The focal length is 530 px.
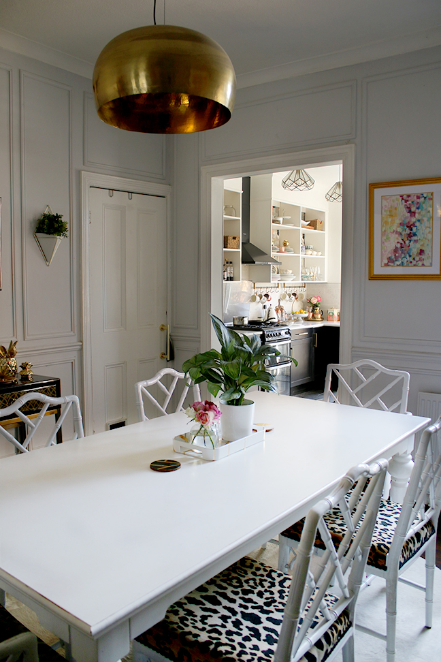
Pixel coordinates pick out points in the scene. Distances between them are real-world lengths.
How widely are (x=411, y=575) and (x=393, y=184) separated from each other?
2.30 m

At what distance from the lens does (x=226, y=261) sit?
5848 millimetres

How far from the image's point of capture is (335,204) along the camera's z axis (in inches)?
315

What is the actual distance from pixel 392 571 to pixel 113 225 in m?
3.21

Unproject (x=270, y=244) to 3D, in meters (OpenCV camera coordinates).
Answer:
(0.59, -1.02, 6.29)

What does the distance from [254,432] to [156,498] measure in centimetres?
62

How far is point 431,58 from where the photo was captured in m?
3.27

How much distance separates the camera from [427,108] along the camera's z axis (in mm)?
3304

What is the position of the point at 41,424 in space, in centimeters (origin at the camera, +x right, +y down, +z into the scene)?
(-123, 64, 366)

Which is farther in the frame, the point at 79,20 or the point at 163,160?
the point at 163,160

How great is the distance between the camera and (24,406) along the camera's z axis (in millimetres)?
3195

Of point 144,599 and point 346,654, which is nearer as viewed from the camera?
point 144,599

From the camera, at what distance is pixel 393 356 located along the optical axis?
3504mm

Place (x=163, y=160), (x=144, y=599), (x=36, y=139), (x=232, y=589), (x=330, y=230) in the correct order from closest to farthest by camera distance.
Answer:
1. (x=144, y=599)
2. (x=232, y=589)
3. (x=36, y=139)
4. (x=163, y=160)
5. (x=330, y=230)

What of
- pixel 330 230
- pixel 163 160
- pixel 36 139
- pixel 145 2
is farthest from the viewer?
pixel 330 230

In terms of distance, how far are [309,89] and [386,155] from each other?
77cm

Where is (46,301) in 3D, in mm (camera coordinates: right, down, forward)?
(-1210, -206, 3705)

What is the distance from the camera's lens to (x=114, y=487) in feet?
5.28

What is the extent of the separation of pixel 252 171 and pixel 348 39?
112 centimetres

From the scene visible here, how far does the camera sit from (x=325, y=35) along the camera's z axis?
131 inches

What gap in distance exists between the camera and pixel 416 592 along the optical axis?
8.06ft

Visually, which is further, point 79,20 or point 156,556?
point 79,20

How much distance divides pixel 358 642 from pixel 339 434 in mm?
802
